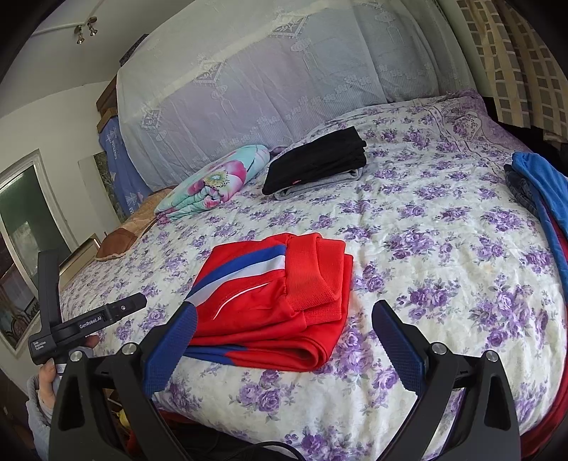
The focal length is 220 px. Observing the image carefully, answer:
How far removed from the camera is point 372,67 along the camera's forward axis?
0.586 m

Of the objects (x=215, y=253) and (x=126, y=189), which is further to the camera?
(x=126, y=189)

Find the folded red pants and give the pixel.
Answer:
[276,294]

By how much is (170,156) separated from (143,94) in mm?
467

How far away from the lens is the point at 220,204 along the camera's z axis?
0.710m

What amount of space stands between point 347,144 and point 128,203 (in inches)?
67.03

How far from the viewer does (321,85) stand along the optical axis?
0.708 meters

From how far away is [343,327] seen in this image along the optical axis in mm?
185

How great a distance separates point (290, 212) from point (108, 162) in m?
1.855

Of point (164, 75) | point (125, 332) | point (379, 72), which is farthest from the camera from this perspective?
point (164, 75)

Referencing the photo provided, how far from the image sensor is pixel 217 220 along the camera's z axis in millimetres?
592

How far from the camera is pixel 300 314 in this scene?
0.187 metres

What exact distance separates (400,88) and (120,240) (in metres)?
1.323

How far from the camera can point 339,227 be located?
0.341 metres

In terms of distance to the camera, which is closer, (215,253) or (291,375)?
(291,375)

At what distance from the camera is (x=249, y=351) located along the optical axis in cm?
18.9

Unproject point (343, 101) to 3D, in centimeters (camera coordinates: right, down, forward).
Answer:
(22.6, -55.2, 71.6)

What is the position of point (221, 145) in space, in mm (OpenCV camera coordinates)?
(-326, -488, 1007)
